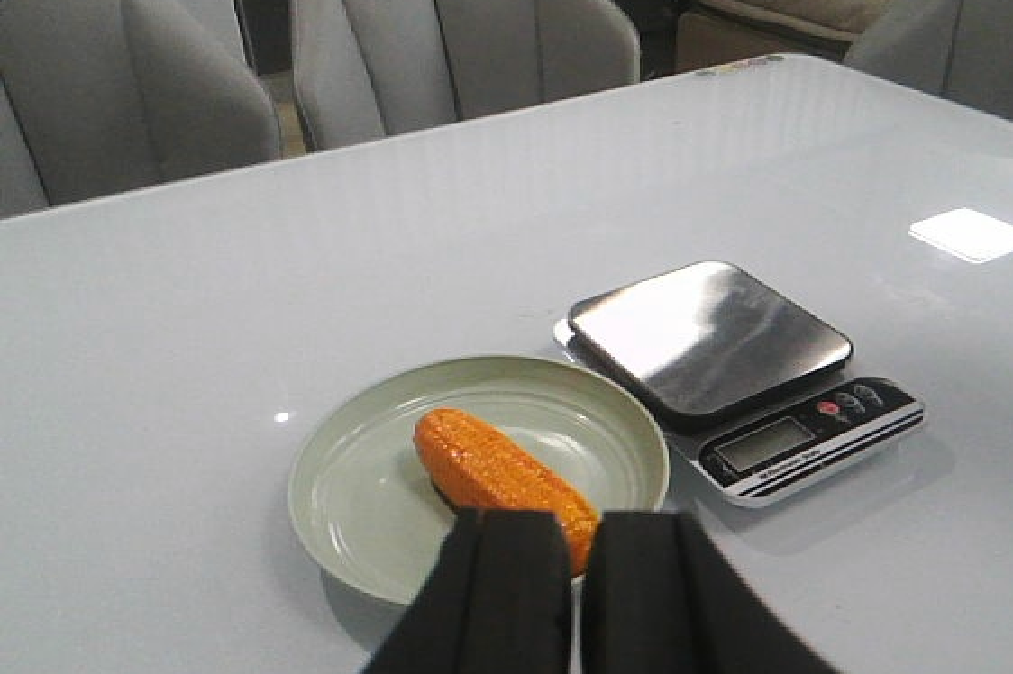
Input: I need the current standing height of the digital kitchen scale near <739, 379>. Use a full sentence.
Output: As it sits, the digital kitchen scale near <739, 379> is 4.0 cm tall.
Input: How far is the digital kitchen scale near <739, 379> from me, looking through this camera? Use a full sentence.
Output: The z-distance from the camera to the digital kitchen scale near <739, 379> is 51.0 cm.
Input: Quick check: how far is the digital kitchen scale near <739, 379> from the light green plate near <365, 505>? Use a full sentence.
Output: The light green plate near <365, 505> lies at a distance from the digital kitchen scale near <739, 379> of about 22.1 cm.
